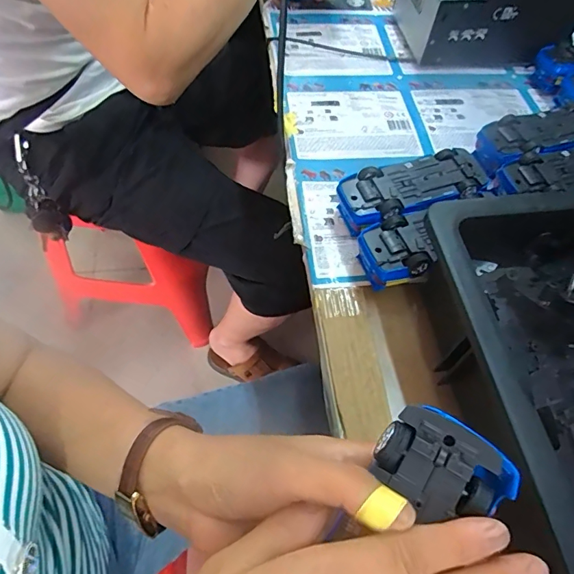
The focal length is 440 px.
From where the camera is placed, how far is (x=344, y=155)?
1.509ft

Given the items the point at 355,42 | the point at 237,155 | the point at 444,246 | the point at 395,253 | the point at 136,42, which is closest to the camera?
the point at 444,246

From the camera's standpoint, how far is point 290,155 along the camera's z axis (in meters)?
0.453

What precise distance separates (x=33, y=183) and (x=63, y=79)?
5.92 inches

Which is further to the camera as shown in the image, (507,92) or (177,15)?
(507,92)

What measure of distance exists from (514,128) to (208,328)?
0.808 m

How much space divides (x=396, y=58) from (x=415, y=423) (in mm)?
503

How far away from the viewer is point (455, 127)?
1.587ft

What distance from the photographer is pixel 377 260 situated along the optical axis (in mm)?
348

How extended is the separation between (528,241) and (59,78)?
0.582 metres

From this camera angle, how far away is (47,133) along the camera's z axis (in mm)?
597

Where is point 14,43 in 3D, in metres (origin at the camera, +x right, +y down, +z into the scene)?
(-0.318, -0.285, 0.515)

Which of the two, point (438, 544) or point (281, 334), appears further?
point (281, 334)

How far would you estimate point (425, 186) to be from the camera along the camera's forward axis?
38.6cm

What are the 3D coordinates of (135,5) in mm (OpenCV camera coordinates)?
(-145, -268, 421)

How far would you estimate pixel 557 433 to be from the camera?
0.229 meters

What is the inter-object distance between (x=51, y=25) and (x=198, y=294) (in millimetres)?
563

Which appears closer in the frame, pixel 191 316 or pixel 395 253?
pixel 395 253

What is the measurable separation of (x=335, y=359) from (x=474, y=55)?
0.436 metres

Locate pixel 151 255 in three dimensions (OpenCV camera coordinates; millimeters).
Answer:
(-260, -60, 846)

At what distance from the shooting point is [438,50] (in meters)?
0.532

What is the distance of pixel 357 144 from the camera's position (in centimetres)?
46.7

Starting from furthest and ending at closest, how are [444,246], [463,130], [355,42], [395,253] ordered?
[355,42]
[463,130]
[395,253]
[444,246]
